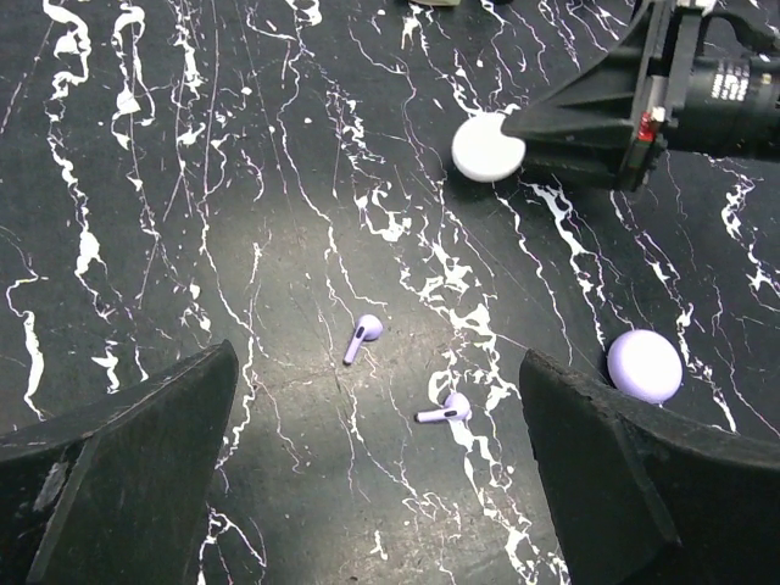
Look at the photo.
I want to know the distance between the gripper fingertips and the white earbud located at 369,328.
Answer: around 14.4 cm
